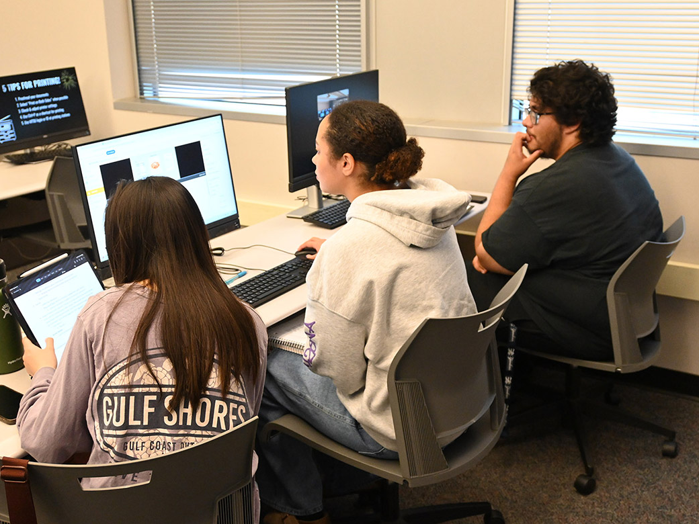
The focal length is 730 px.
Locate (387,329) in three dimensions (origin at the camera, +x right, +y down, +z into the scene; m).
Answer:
(0.09, 0.15, 1.67)

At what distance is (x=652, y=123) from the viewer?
2.88 meters

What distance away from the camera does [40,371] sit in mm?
1489

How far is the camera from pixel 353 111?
1.82 metres

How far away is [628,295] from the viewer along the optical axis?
7.42 ft

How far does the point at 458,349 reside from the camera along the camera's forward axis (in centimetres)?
165

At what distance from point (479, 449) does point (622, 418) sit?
3.46 feet

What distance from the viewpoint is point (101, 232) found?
2050 millimetres

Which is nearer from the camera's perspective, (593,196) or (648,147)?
(593,196)

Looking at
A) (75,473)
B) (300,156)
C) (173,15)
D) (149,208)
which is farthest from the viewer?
(173,15)

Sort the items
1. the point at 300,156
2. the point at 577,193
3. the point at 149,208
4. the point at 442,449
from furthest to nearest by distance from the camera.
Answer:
the point at 300,156, the point at 577,193, the point at 442,449, the point at 149,208

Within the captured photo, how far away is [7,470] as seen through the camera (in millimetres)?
1141

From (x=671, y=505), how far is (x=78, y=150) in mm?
2074

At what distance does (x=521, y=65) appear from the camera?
307 centimetres

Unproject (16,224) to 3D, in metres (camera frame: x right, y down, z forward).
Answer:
(-1.81, -0.20, 4.01)

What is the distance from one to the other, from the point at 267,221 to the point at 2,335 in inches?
51.6

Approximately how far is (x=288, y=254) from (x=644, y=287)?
3.76ft

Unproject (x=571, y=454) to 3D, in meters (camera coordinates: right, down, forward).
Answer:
(0.79, 0.69, 2.62)

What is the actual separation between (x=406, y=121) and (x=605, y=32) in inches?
35.6

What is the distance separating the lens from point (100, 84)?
4.23 metres

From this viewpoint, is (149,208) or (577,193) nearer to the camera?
(149,208)

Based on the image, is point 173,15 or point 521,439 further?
point 173,15

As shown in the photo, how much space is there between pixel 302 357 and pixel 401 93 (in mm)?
1774
